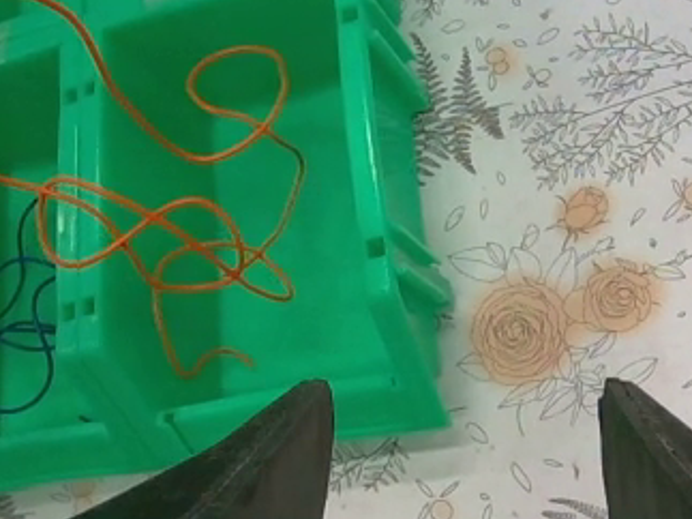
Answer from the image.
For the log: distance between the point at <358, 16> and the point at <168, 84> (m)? 0.114 metres
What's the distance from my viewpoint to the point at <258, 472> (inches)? 4.0 inches
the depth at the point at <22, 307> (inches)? 17.2 inches
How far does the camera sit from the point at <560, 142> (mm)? 346 millimetres
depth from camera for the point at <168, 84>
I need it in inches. 15.2 inches
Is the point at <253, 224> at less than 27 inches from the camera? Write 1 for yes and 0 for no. 1
